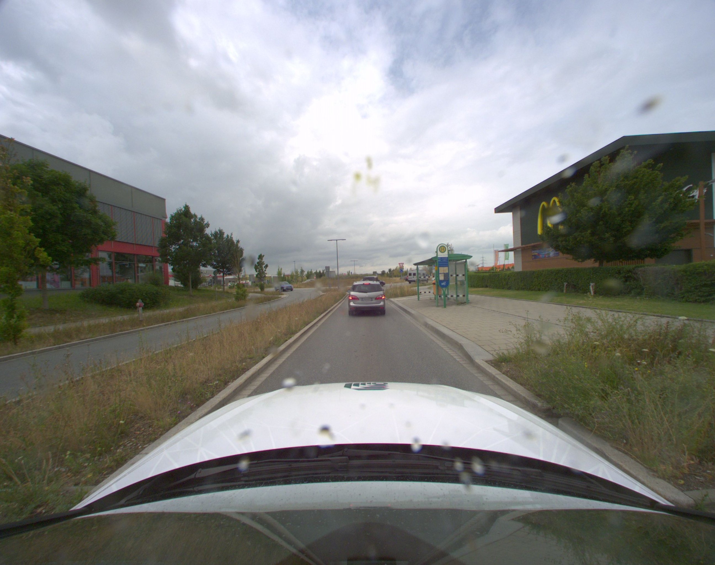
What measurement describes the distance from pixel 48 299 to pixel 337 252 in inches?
1047

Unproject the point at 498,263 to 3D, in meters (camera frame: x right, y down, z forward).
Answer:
(37.38, -4.64, 73.79)

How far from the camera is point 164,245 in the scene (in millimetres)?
25784

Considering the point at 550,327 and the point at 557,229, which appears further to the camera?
the point at 557,229

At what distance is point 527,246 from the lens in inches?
1082

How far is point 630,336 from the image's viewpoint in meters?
4.23

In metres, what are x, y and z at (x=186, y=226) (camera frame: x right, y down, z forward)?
(-16.94, -5.20, 25.73)

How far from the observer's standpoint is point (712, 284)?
29.6 feet

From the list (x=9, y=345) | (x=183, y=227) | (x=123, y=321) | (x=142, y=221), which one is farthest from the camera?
(x=142, y=221)

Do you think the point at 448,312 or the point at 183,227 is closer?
the point at 448,312

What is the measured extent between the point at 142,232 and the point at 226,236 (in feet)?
27.6

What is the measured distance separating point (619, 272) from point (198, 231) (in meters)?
32.6

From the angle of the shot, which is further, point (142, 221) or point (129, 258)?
point (129, 258)

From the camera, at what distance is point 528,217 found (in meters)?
28.3

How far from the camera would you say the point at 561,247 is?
1401cm

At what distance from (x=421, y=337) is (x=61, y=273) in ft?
67.8

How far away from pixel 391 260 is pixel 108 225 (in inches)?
1149

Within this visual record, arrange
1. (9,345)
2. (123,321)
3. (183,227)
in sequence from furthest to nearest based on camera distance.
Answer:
(183,227) → (123,321) → (9,345)

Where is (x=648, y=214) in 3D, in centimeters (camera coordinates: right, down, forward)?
(1203, -277, 1125)

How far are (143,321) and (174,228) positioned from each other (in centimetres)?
1799

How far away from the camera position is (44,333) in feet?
31.0

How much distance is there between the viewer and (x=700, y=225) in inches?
572

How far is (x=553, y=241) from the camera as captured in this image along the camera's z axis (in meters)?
14.3
